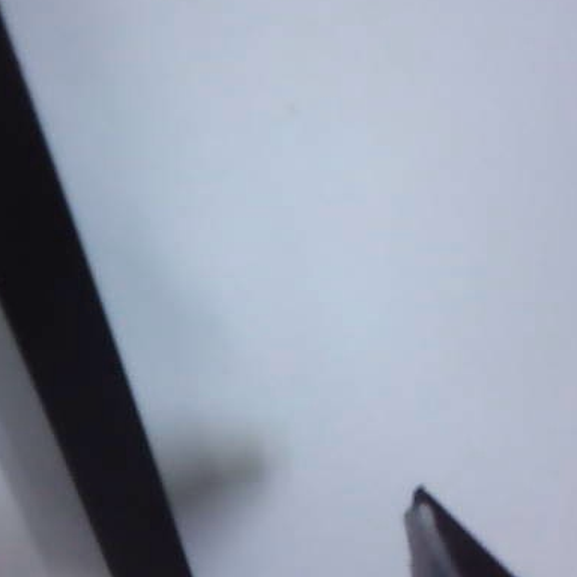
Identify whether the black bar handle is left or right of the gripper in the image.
left
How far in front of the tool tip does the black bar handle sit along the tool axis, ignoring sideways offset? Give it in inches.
0.9
